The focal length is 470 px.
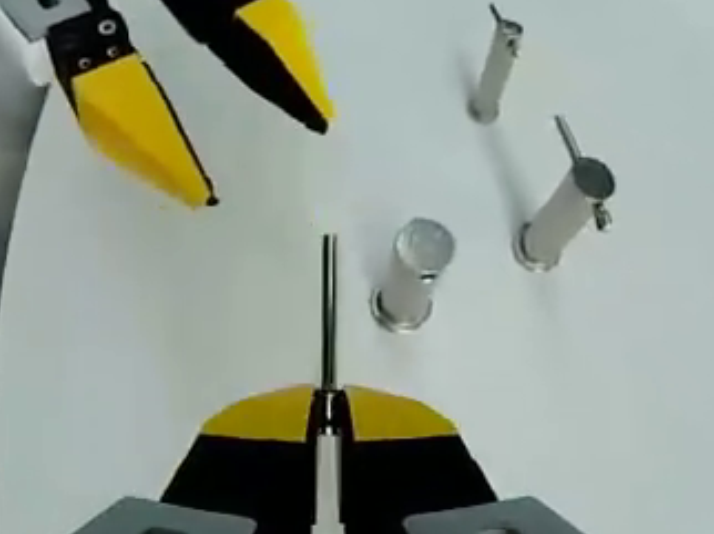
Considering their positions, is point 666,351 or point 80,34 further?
point 666,351

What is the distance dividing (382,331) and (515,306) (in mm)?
61

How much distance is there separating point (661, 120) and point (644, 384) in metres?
0.172

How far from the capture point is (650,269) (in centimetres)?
21.3

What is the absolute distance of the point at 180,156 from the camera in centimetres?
10.8

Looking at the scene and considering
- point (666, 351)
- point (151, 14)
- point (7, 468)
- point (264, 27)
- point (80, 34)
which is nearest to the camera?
point (80, 34)

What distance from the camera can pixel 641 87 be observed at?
263 millimetres

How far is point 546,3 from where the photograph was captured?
0.293 m

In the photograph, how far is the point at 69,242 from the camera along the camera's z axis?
0.208 meters

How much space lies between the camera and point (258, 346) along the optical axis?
0.195 metres

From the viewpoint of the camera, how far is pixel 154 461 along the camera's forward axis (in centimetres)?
17.2

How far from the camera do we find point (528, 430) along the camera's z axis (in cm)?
18.4

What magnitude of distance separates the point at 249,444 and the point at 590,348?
0.170 metres

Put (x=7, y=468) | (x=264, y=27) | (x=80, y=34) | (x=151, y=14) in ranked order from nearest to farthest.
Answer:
(x=80, y=34), (x=264, y=27), (x=7, y=468), (x=151, y=14)

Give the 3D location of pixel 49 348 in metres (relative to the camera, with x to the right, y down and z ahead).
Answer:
(-0.141, 0.045, 0.186)

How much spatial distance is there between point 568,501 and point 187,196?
0.191 m

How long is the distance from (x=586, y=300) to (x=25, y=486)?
0.273 meters

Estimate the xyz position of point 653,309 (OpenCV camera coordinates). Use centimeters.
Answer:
(14.9, 2.8, 20.4)

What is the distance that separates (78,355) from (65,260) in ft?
0.168

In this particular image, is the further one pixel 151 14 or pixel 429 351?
pixel 151 14

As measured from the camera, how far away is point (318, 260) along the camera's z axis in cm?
21.1

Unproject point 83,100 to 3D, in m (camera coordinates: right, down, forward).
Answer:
(-0.068, -0.040, 0.098)

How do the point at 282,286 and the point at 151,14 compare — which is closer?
the point at 282,286
